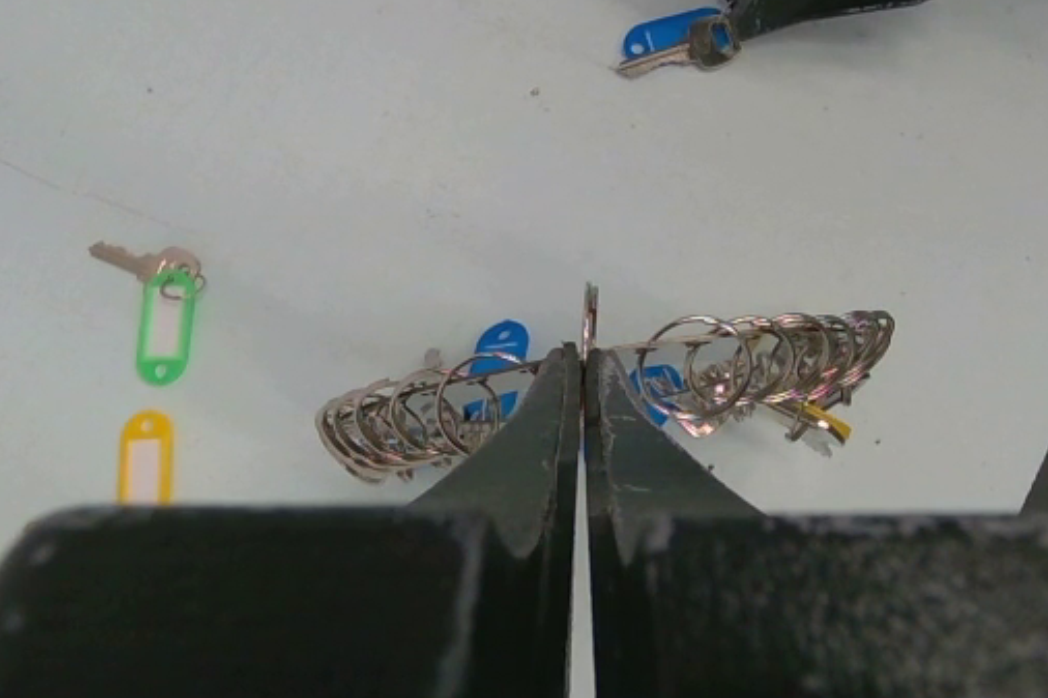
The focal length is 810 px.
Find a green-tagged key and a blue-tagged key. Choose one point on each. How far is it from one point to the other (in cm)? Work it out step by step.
Green-tagged key: at (172, 291), depth ~ 34.5 cm
Blue-tagged key: at (508, 338), depth ~ 32.7 cm
Gap across the image ~ 14.7 cm
Depth gap = 34.5 - 32.7 = 1.8 cm
Total distance = sqrt(gap across the image**2 + depth gap**2) = sqrt(14.7**2 + 1.8**2) = 14.8 cm
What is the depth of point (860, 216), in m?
0.331
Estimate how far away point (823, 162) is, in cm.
33.9
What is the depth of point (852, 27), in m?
0.356
